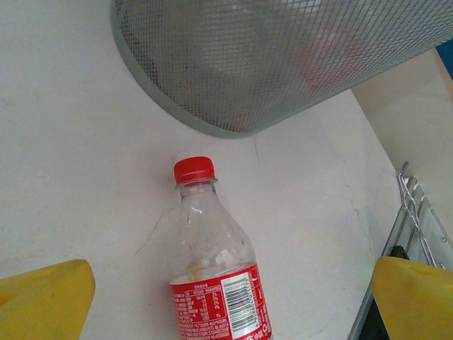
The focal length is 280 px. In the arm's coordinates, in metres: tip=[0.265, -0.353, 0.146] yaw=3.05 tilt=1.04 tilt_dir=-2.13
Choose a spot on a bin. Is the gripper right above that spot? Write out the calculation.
Bin: pixel (283, 71)
Going straight down, the gripper lands at: (117, 285)
Error right in the image ≈ 0.054 m
Error up in the image ≈ 0.129 m
Image right, in the arm's axes = (cos(yaw), sin(yaw)) = (cos(3.05), sin(3.05)) = (-0.996, 0.091)
Image up, in the arm's axes = (-sin(yaw), cos(yaw)) = (-0.091, -0.996)
Move = error right * image right + error up * image up = 0.054 * (-0.996, 0.091) + 0.129 * (-0.091, -0.996) = (-0.066, -0.124) m
Goal = tip + move = (0.265, -0.353) + (-0.066, -0.124) = (0.199, -0.477) m
Length of the move = sqrt((-0.066)^2 + (-0.124)^2) = 0.140 m
Lined up (within 0.02 m)? 0.140 >= 0.02, so no
